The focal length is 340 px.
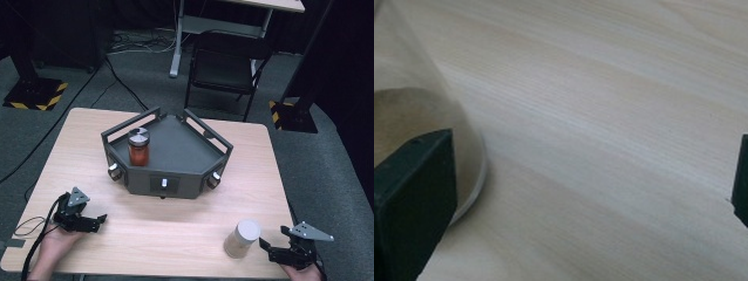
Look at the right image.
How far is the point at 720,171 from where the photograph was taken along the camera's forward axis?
0.192m

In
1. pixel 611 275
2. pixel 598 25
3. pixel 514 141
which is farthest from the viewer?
pixel 598 25

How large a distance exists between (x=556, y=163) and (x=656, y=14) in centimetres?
15.2

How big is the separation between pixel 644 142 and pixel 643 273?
0.240ft

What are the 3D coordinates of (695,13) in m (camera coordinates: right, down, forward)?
(0.106, -0.101, 0.266)

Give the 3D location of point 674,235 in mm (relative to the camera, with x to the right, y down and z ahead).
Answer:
(58, 48, 176)

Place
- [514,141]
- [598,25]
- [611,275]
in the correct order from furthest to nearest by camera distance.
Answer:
1. [598,25]
2. [514,141]
3. [611,275]

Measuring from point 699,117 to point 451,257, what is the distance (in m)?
0.163

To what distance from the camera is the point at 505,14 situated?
0.909 ft

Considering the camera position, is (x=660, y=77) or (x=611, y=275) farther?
(x=660, y=77)

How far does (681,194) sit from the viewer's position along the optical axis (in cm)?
18.6

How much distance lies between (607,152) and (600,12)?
0.432 ft

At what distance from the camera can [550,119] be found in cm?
21.8

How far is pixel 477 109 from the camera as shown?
0.226 m

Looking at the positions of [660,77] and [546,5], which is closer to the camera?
[660,77]

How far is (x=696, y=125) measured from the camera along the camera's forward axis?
208 millimetres

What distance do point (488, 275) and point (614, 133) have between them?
105 mm

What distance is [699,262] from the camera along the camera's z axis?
6.65 inches

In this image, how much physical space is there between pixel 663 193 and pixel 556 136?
71 millimetres

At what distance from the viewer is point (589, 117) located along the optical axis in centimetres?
21.6

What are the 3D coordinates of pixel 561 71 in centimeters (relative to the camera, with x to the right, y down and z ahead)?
(0.0, -4.8, 23.8)

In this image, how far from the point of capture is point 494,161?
0.207m
